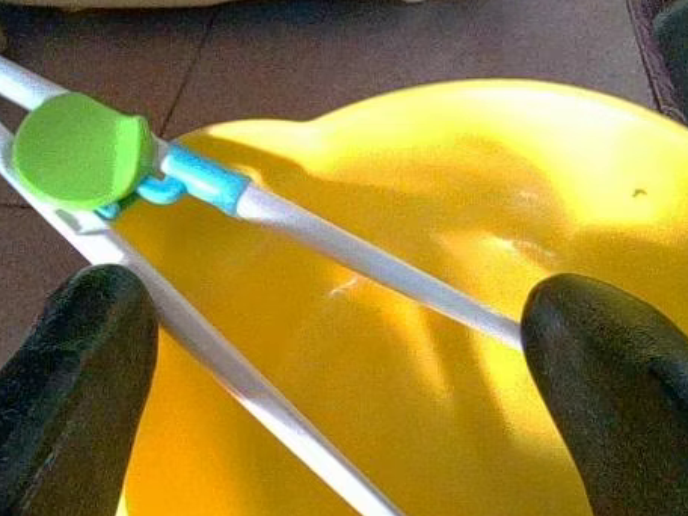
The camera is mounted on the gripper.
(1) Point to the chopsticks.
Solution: (279, 221)
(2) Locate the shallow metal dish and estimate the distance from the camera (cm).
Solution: no shallow metal dish in view
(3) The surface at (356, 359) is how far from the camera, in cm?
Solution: 15.3 centimetres
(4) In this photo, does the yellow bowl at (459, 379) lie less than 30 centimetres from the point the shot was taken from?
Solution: yes
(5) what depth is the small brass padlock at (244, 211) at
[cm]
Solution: no small brass padlock visible
